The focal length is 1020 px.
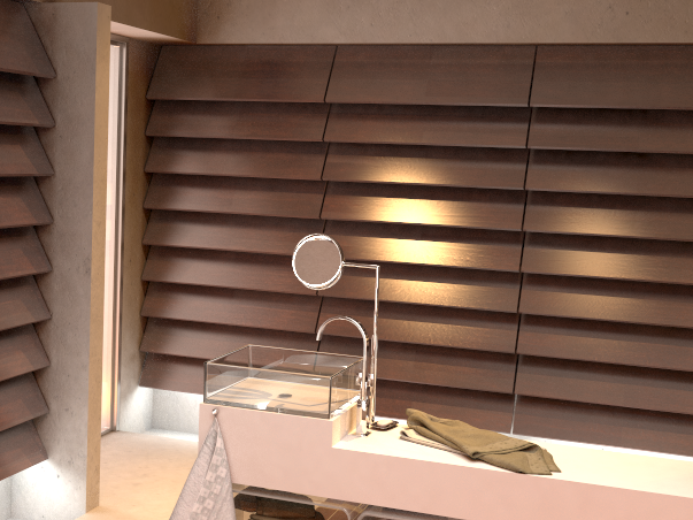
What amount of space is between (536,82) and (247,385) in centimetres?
233

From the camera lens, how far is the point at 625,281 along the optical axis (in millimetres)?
4663

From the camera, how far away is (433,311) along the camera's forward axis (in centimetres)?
494

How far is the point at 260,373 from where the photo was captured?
3022 mm

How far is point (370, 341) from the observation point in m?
5.05

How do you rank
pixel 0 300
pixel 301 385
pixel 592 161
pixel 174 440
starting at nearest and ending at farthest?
1. pixel 301 385
2. pixel 0 300
3. pixel 592 161
4. pixel 174 440

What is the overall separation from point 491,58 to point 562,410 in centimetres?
167

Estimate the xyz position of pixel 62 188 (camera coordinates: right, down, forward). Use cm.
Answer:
(-111, -28, 395)

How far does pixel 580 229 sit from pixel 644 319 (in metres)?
0.48

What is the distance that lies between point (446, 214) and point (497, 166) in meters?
0.32

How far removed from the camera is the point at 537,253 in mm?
4724

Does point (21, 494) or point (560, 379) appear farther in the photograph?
point (560, 379)

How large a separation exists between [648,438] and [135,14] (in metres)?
3.00

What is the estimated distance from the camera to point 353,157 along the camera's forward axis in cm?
497

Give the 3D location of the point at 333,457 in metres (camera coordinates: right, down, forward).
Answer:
(-0.04, 0.57, 2.97)

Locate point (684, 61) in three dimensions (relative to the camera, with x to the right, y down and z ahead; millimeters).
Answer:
(1490, -876, 4529)

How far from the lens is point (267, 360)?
337cm

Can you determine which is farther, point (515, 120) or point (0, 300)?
point (515, 120)

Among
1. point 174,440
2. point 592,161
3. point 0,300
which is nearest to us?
point 0,300

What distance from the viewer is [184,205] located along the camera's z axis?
5.22 m

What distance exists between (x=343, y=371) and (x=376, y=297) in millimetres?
287

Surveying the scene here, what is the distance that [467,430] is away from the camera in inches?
120

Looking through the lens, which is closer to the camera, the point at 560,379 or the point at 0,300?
the point at 0,300
